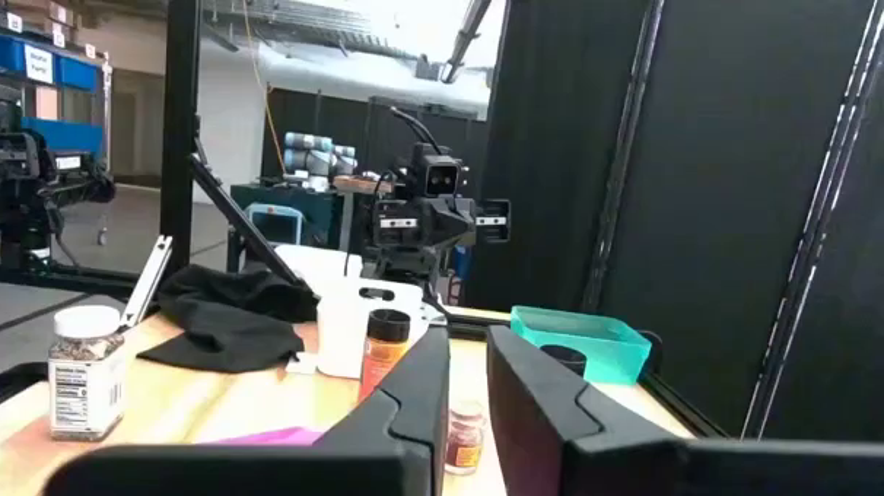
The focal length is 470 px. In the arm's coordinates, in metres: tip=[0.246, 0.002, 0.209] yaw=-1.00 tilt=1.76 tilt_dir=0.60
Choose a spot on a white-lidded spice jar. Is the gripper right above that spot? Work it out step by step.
White-lidded spice jar: pixel (85, 359)
Going straight down, the gripper lands: below the image
Gap right in the image ≈ -0.271 m
Gap up in the image ≈ 0.254 m
Image right, in the arm's axes = (cos(yaw), sin(yaw)) = (cos(-1.00), sin(-1.00)) = (0.540, -0.841)
Image up, in the arm's axes = (-sin(yaw), cos(yaw)) = (0.841, 0.540)
Move = gap right × image right + gap up × image up = -0.271 × (0.540, -0.841) + 0.254 × (0.841, 0.540) = (0.067, 0.365) m
Goal = tip + move = (0.246, 0.002) + (0.067, 0.365) = (0.313, 0.367) m
Distance to move = √(0.067² + 0.365²) = 0.371 m
Lined up (within 0.02 m)? 0.371 ≥ 0.02, so no
